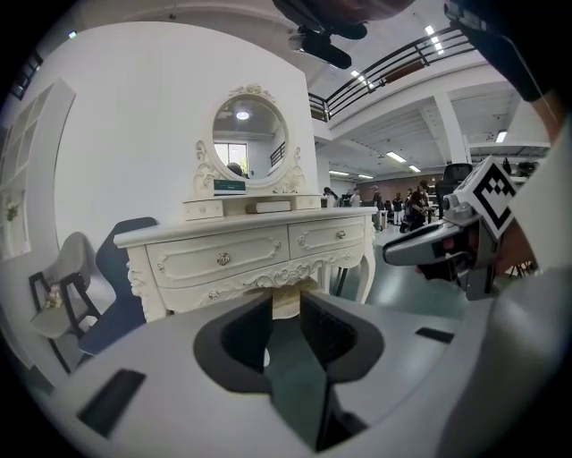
- Taking depth into account, what's the distance between the white carved dressing table at pixel <260, 255> and the beige seat at pixel <286, 303> in cm?
- 24.6 centimetres
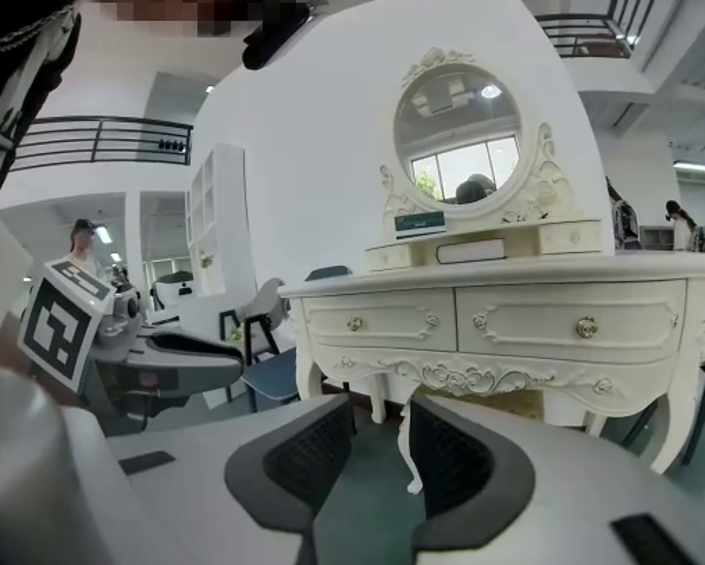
- Taking depth into account, what's the distance between the beige seat at pixel <511, 402> and the grey chair at pixel <267, 313> in cm?
- 105.5 centimetres
